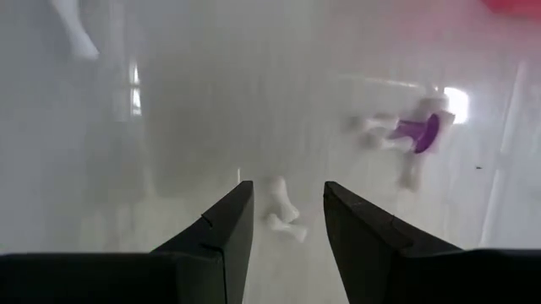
Along the viewing direction, how far away is pixel column 339, row 122?
(A) 220mm
(B) 146mm
=> B
How far away does pixel column 461, row 131 sit from the point where this was shot?
(A) 22mm
(B) 86mm
(C) 44mm
(D) 171mm
=> D
Checking: how far is pixel column 276, row 165 from pixel column 461, row 131?
(A) 195mm
(B) 121mm
=> B
How far does pixel column 390, row 73 lie from the point of view of this shot?
(A) 71mm
(B) 149mm
=> B
Can you tell how far pixel column 276, row 165 is from the camera?
(A) 36mm
(B) 276mm
(C) 71mm
(D) 140mm
=> D
Distance from pixel column 400, row 114 to pixel column 517, row 152?
(A) 174mm
(B) 63mm
(C) 105mm
=> C
